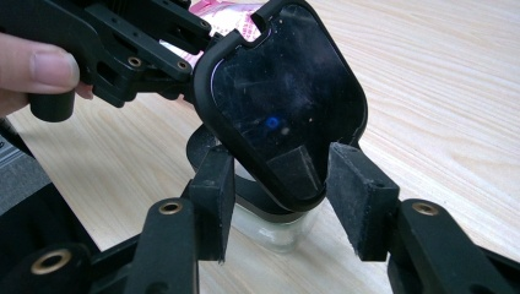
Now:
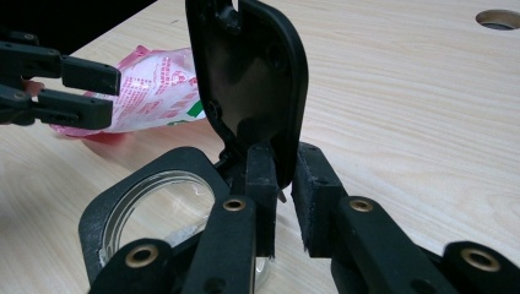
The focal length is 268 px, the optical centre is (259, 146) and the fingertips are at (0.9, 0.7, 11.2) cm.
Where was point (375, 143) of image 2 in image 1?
[453, 129]
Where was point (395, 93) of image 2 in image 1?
[474, 84]
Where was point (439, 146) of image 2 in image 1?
[518, 141]
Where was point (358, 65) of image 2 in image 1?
[435, 51]
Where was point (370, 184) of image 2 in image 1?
[447, 165]
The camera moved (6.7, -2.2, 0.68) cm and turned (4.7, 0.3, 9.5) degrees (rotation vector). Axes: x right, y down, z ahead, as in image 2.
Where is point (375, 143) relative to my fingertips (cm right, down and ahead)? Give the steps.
Same point in image 1: (453, 129)
Lens distortion: small
Corrected for the turn = (453, 129) rotated by (-4.7, -0.3, -9.5) degrees = (446, 120)
Disparity in x = 446 - 375 = 71 px
Pixels from centre = 446 - 259 = 187 px
Depth = (focal length × move right - pixels from centre × move ahead) / disparity = (268 × 6.7 - 187 × 0.68) / 71 = (1795.6 - 127.16) / 71 = 1668.44 / 71 = 23.5 cm
Right of the camera = (x - centre x) × depth / focal length = (375 - 259) × 23.5 / 268 = 10.2 cm
Down from the camera = (y - centre y) × depth / focal length = (143 - 146) × 23.5 / 268 = -0.3 cm
Offset = (right, down, depth) - fingertips = (10.2, -0.3, 23.5) - (0.9, 0.7, 11.2) = (9.3, -1.0, 12.3) cm
Would the fingertips close on that exact spot? no
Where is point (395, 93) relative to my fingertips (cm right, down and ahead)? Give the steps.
Same point in image 1: (474, 84)
Lens distortion: small
Corrected for the turn = (474, 84) rotated by (-4.7, -0.3, -9.5) degrees = (456, 73)
Disparity in x = 456 - 395 = 61 px
Pixels from centre = 456 - 259 = 197 px
Depth = (focal length × move right - pixels from centre × move ahead) / disparity = (268 × 6.7 - 197 × 0.68) / 61 = (1795.6 - 133.96) / 61 = 1661.64 / 61 = 27.2 cm
Right of the camera = (x - centre x) × depth / focal length = (395 - 259) × 27.2 / 268 = 13.8 cm
Down from the camera = (y - centre y) × depth / focal length = (93 - 146) × 27.2 / 268 = -5.4 cm
Offset = (right, down, depth) - fingertips = (13.8, -5.4, 27.2) - (0.9, 0.7, 11.2) = (12.9, -6.1, 16.0) cm
Would the fingertips close on that exact spot? no
